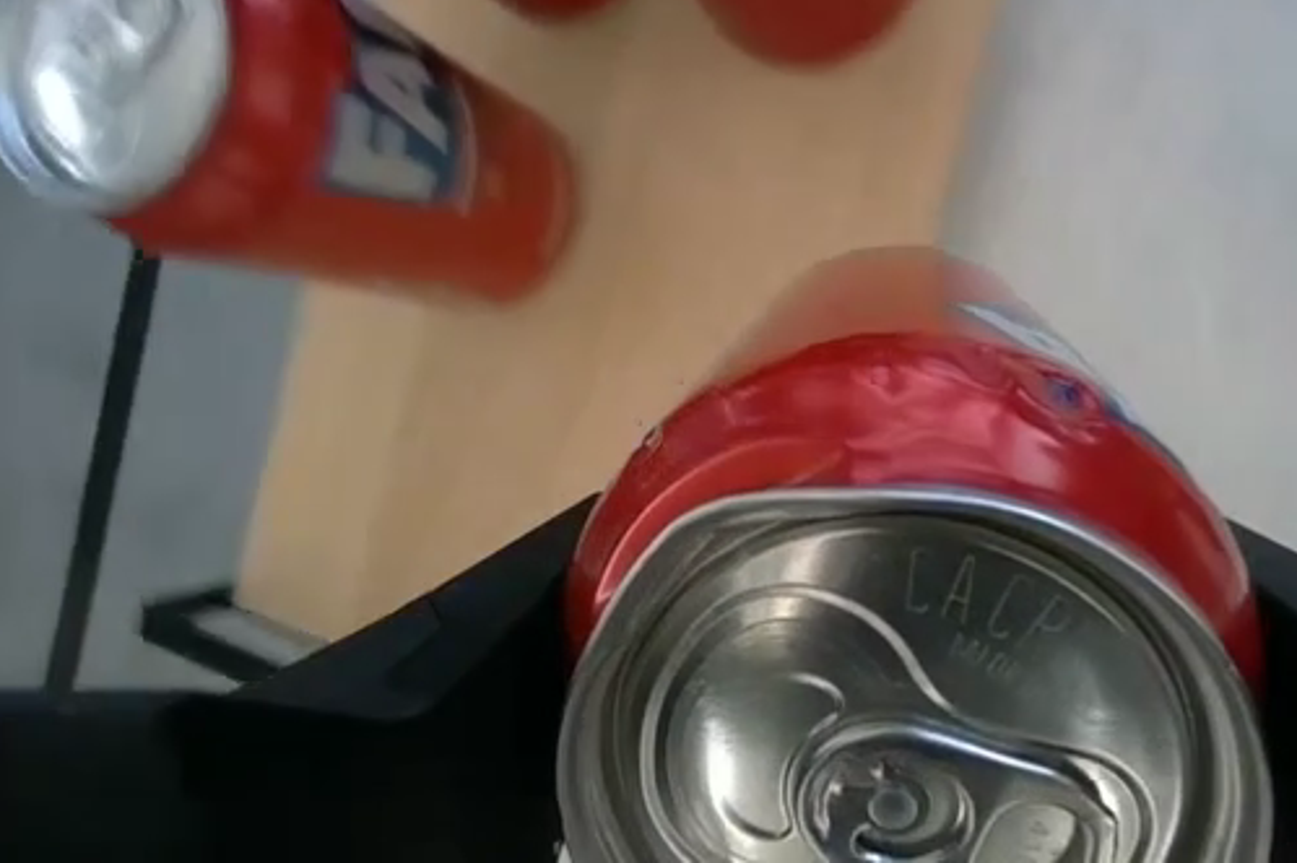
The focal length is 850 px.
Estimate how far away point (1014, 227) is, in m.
0.369
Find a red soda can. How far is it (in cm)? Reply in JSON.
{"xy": [908, 591], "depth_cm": 7.2}
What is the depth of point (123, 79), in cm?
14.1
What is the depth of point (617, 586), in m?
0.076
